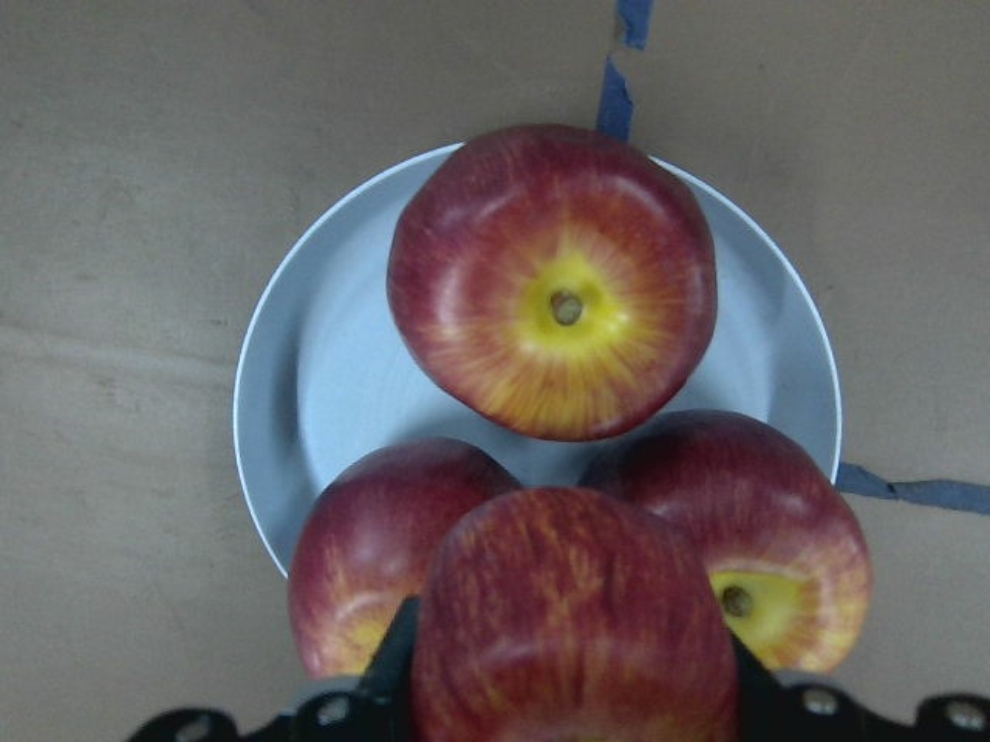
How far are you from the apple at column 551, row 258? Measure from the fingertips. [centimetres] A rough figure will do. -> 8 cm
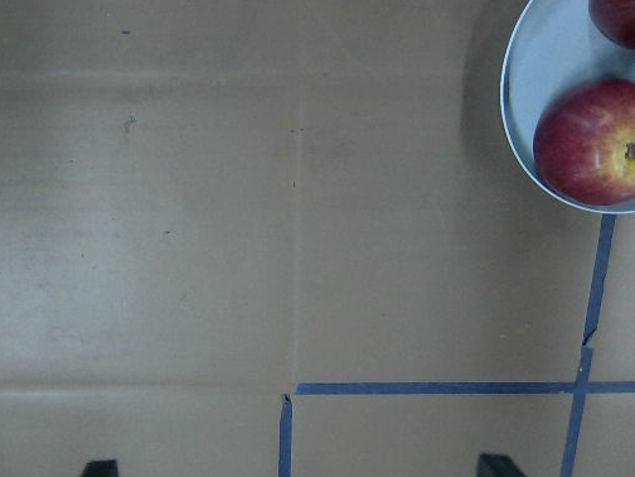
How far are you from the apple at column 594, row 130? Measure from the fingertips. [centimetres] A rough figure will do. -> 30 cm
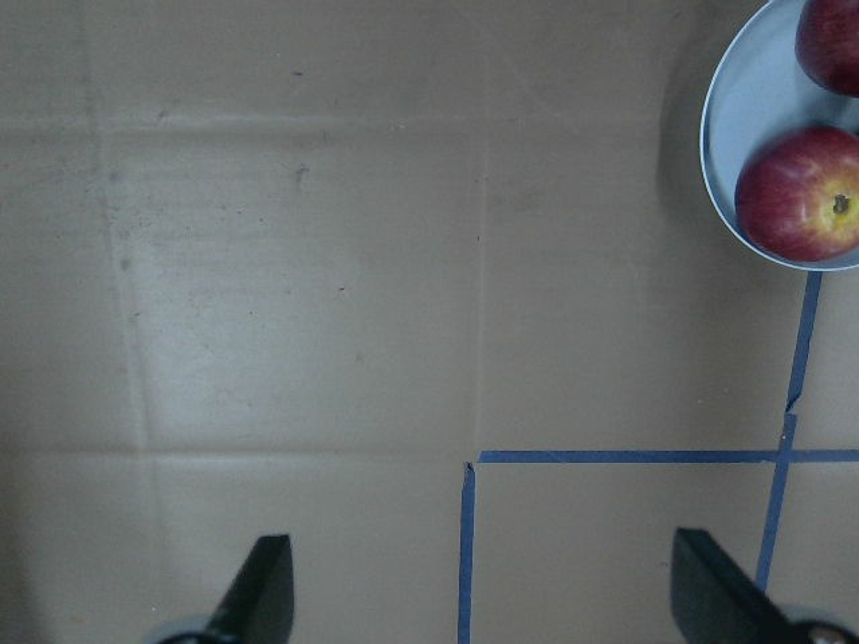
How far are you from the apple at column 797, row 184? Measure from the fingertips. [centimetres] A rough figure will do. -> 30 cm
